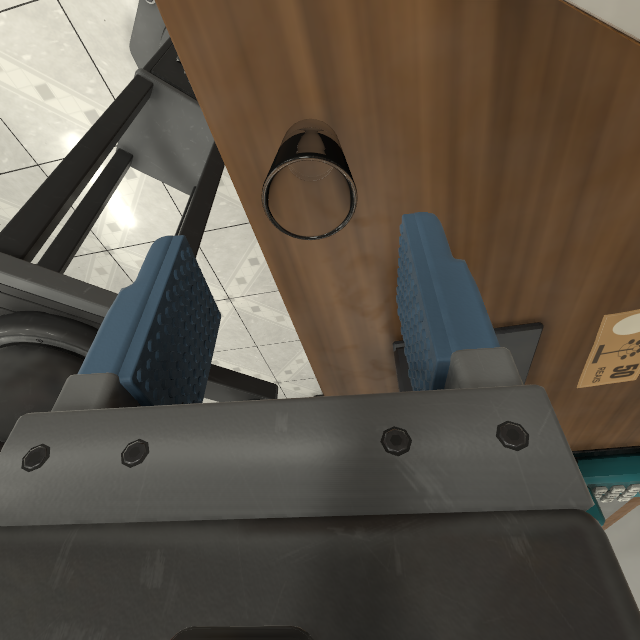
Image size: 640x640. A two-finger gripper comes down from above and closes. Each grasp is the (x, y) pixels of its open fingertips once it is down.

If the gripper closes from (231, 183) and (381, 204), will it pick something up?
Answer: Yes

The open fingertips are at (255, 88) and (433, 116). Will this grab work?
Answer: No

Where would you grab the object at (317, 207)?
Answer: [[247, 168], [373, 173]]

